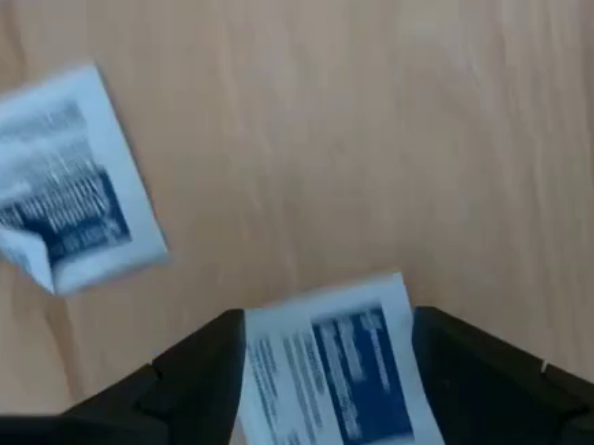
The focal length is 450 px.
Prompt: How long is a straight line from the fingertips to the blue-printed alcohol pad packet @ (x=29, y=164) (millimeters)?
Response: It measures 84 millimeters.

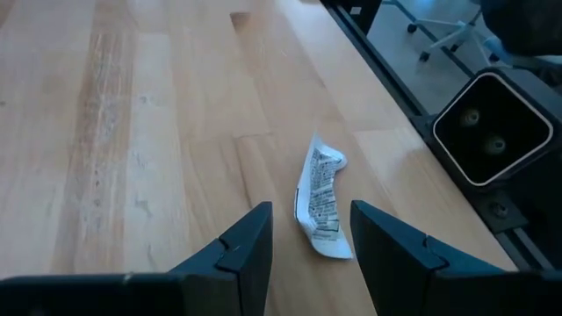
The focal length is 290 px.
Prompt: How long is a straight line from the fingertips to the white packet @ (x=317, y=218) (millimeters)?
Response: It measures 15 millimeters.

